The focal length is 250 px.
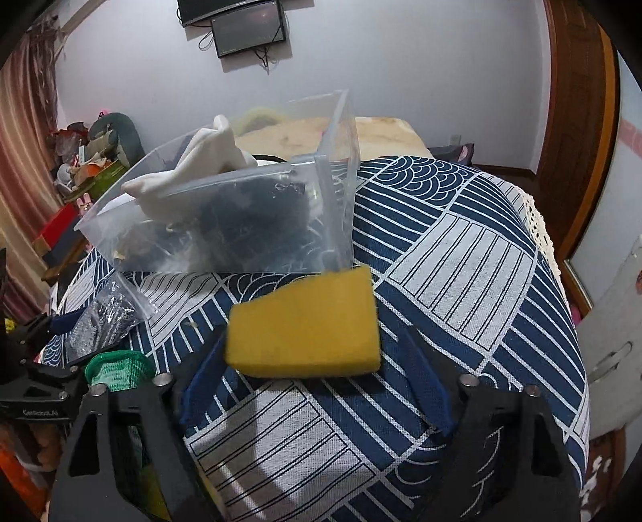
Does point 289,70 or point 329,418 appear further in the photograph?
point 289,70

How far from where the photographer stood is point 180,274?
0.580ft

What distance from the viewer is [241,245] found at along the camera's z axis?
135 mm

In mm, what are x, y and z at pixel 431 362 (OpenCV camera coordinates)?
(43, 35, 80)

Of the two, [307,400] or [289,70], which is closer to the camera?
[307,400]

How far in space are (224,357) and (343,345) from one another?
2.09 inches

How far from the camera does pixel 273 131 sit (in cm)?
22.4

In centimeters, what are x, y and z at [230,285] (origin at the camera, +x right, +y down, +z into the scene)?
(-5.5, 1.2, 15.6)

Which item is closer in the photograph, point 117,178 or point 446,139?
point 117,178

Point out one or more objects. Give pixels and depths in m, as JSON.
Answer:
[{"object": "yellow sponge", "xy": [304, 326], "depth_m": 0.101}]

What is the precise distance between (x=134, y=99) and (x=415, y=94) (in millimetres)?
1823

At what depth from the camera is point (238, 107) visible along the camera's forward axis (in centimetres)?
121.7

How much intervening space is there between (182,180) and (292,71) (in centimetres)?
142.8

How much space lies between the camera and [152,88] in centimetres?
102.3

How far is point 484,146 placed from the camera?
132.4cm

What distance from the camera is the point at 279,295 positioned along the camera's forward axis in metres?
0.112

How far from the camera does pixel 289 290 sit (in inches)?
4.41

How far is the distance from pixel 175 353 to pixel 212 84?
1575 mm
